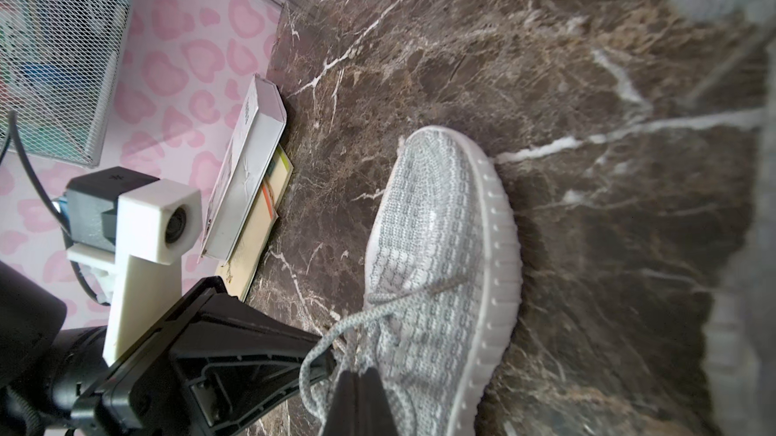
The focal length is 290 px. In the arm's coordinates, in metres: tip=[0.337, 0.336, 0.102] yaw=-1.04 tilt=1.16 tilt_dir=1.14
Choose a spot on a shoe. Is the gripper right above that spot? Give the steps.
Shoe: at (431, 329)
Spot straight below the gripper: (461, 378)
Gap right in the picture ~ -0.006 m
Gap up in the picture ~ 0.020 m
Picture right, in the arm's axes = (cos(yaw), sin(yaw)) = (cos(-1.04), sin(-1.04)) = (0.506, -0.862)
Picture up, in the arm's axes = (-sin(yaw), cos(yaw)) = (0.862, 0.506)
Move = gap right * picture right + gap up * picture up = -0.006 * (0.506, -0.862) + 0.020 * (0.862, 0.506) = (0.014, 0.015) m
New position = tip + move = (0.337, 0.336) + (0.014, 0.015) = (0.351, 0.351) m
Distance to move = sqrt(0.014**2 + 0.015**2) = 0.021 m
Lined up (within 0.02 m)? 0.021 >= 0.02, so no
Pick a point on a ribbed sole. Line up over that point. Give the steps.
Ribbed sole: at (501, 265)
Spot straight below the gripper: (461, 378)
Gap right in the picture ~ 0.022 m
Gap up in the picture ~ 0.044 m
Picture right, in the arm's axes = (cos(yaw), sin(yaw)) = (cos(-1.04), sin(-1.04)) = (0.506, -0.862)
Picture up, in the arm's axes = (-sin(yaw), cos(yaw)) = (0.862, 0.506)
Move = gap right * picture right + gap up * picture up = 0.022 * (0.506, -0.862) + 0.044 * (0.862, 0.506) = (0.049, 0.003) m
New position = tip + move = (0.337, 0.336) + (0.049, 0.003) = (0.386, 0.339) m
Distance to move = sqrt(0.049**2 + 0.003**2) = 0.049 m
Already lined up (within 0.02 m)? 0.049 >= 0.02, so no
